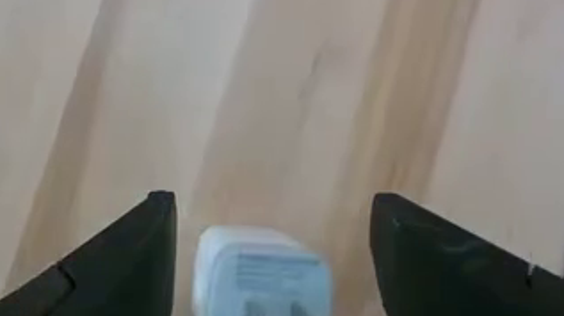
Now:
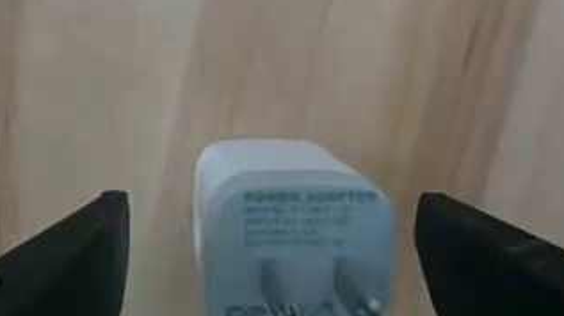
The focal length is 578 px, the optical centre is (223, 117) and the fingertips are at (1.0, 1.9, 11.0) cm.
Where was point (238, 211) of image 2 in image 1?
[233, 266]
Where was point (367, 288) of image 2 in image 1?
out of view
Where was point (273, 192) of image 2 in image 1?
[256, 255]
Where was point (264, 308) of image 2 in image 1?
out of view
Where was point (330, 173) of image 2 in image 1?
[292, 248]
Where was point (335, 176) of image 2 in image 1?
[295, 250]
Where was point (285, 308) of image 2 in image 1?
out of view
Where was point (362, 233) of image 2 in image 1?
[310, 287]
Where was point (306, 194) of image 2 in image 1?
[277, 258]
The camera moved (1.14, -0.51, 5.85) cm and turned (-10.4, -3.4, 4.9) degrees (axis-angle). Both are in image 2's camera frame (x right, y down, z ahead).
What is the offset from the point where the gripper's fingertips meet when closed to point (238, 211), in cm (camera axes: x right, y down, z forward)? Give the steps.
Same point in image 1: (233, 266)
Lens distortion: small
Without the rotation = (233, 266) rotated by (10.4, 3.4, -4.9) degrees = (275, 156)
Shift in y = 156 - 211 = -55 px
Pixels from centre = 156 - 117 = 39 px
Depth = (focal length * move down - pixels from centre * move ahead) / shift = (578 * (-0.51) - 39 * 5.85) / (-55) = (-294.78 - 228.15) / (-55) = -522.93 / (-55) = 9.5 cm
Right of the camera = (x - centre x) * depth / focal length = (238 - 223) * 9.5 / 578 = 0.2 cm
Down from the camera = (y - centre y) * depth / focal length = (211 - 117) * 9.5 / 578 = 1.5 cm
From the fingertips = (right, down, depth) - fingertips = (0.2, 1.5, 9.5) - (1.0, 1.9, 11.0) = (-0.8, -0.4, -1.5) cm
If I closed now, would that point be between the fingertips? yes
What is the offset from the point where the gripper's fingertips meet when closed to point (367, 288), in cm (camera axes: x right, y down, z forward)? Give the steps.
Same point in image 1: out of view, so can't triangulate
Estimated depth: about 9.5 cm
Right of the camera = (x - centre x) * depth / focal length = (367 - 223) * 9.5 / 578 = 2.4 cm
Down from the camera = (y - centre y) * depth / focal length = (288 - 117) * 9.5 / 578 = 2.8 cm
From the fingertips = (right, down, depth) - fingertips = (2.4, 2.8, 9.5) - (1.0, 1.9, 11.0) = (1.4, 0.9, -1.5) cm
If I closed now, would that point be between the fingertips? yes
